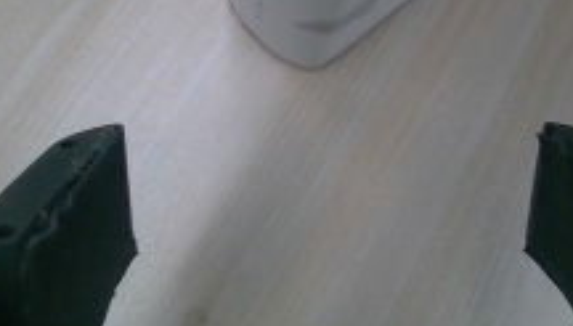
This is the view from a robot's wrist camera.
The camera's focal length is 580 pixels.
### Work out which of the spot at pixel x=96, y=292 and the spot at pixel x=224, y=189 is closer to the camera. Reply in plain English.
The spot at pixel x=96, y=292 is closer to the camera.

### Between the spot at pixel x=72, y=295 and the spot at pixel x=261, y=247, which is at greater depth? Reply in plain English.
The spot at pixel x=261, y=247 lies farther out.

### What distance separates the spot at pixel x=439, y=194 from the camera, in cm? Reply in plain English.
It's roughly 16.4 centimetres from the lens.

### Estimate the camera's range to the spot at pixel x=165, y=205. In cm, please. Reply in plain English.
Around 15.5 centimetres.

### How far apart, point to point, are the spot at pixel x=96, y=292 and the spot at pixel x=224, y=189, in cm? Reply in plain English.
It's about 7.3 centimetres.

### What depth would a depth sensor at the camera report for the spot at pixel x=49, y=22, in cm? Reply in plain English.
16.3 centimetres from the camera.

